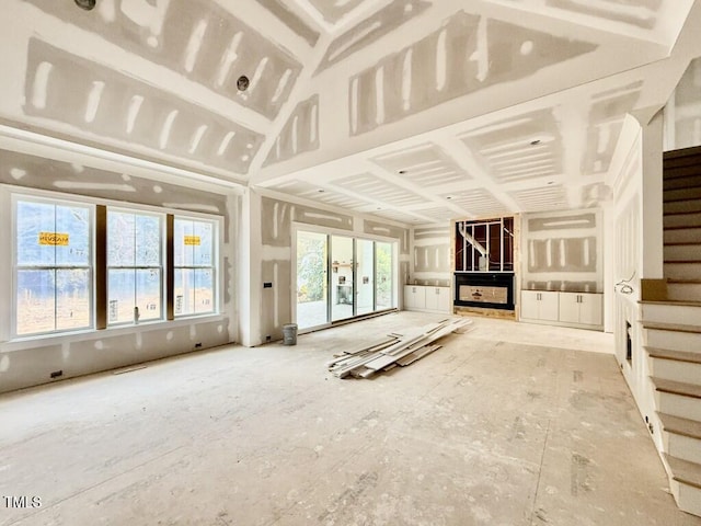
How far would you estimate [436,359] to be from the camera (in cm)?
459

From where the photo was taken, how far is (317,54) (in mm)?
3715

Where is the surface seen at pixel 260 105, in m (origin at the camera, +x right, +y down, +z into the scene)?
(-1.19, -2.07, 3.96)

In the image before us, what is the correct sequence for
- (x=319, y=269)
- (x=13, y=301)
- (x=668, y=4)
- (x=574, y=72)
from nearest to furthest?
(x=668, y=4), (x=574, y=72), (x=13, y=301), (x=319, y=269)

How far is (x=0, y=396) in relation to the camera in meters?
3.25

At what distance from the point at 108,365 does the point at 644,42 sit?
6.43 metres

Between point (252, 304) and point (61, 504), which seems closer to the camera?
point (61, 504)

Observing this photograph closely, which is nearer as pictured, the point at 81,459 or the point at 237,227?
the point at 81,459

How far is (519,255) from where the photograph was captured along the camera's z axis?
7926mm

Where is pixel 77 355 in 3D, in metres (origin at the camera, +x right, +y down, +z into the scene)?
(-3.45, 1.17, 3.80)

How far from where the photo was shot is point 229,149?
440 cm

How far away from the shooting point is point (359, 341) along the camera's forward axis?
564cm

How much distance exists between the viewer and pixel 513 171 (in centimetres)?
454

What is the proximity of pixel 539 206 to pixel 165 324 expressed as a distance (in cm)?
794

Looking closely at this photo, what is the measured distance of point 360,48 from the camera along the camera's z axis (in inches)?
134

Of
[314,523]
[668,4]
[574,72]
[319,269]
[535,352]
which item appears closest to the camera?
[314,523]

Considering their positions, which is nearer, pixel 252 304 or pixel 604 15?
pixel 604 15

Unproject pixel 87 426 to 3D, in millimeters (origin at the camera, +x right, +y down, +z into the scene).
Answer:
(-2328, 1447, 2656)

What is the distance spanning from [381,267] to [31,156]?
7853 mm

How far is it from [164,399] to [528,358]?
491 centimetres

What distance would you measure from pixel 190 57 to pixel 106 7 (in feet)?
2.30

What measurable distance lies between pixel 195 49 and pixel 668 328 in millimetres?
4928

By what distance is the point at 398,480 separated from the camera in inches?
77.9
